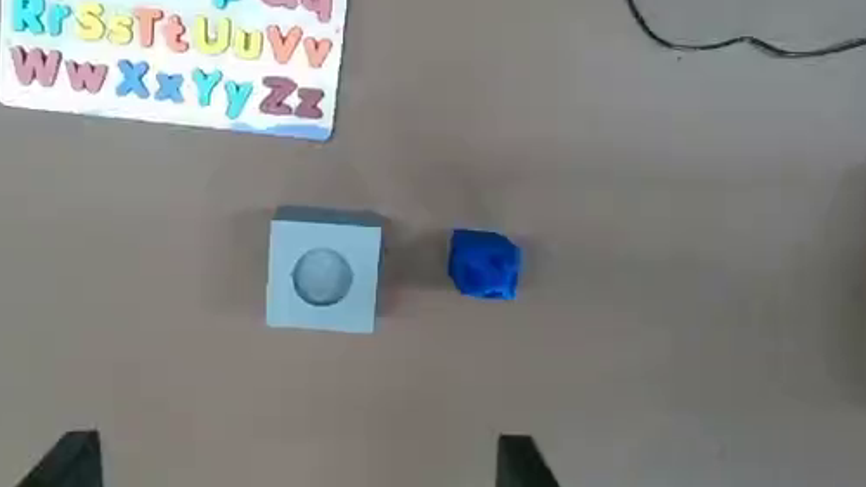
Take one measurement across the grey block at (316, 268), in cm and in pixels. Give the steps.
Actual size ≈ 8.9 cm
Endpoints: (270, 265), (378, 273)
Size in pixels = √((378 − 270)² + (273 − 265)²) = 108 px
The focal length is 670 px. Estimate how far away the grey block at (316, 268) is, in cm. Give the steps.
Distance from the camera = focal length × actual size / size in pixels = 670 × 8.9 / 108 = 55.2 cm
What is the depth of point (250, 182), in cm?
61.5
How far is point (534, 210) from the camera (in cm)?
62.2
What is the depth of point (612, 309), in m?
0.639
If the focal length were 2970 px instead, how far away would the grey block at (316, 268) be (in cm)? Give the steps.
Distance from the camera = focal length × actual size / size in pixels = 2970 × 8.9 / 108 = 244.8 cm
